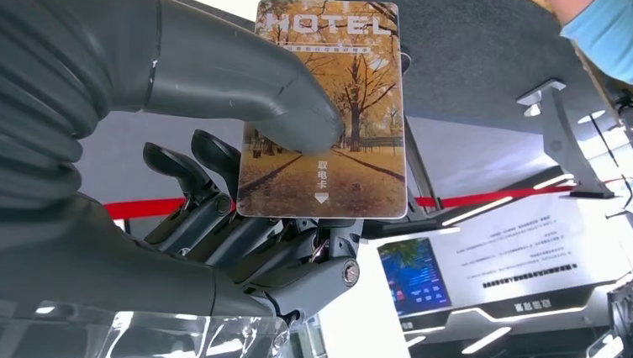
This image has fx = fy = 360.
Prompt: For the spot at pixel (x=588, y=35) and the spot at pixel (x=449, y=113), which is farther from the camera?
Response: spot at pixel (x=449, y=113)

Prompt: Is the spot at pixel (x=594, y=275) in excess of 4.3 m from the lens? (Y/N)
Response: Y

Prompt: Roughly how much farther back than the spot at pixel (x=556, y=103) is the spot at pixel (x=538, y=252) in metres? Digits only.
Response: 2.93

Prompt: does the spot at pixel (x=520, y=88) sit further than 2 m away from the lens
(Y/N)
Response: Y

Prompt: Is the spot at pixel (x=570, y=213) less than 14 m away from where the picture was taken? (Y/N)
Response: Y

Prompt: Estimate, in the real 3D scene, the distance from the spot at pixel (x=588, y=35) to the spot at pixel (x=449, y=113). Measure in metres. Digits only.
Response: 2.61

